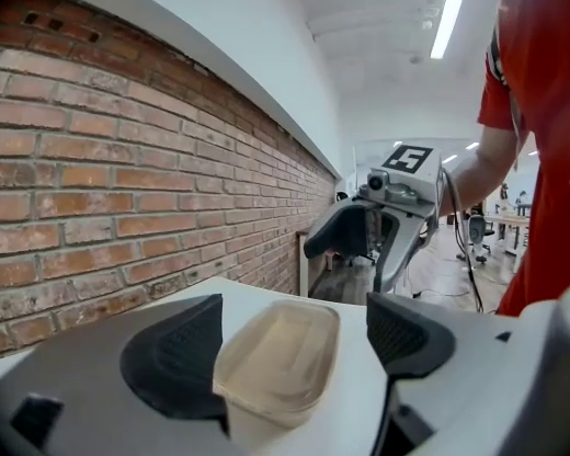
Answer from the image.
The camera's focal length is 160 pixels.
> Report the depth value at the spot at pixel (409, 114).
2.10 m.
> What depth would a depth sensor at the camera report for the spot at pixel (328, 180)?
2.33 m.
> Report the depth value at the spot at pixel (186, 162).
0.47 m.
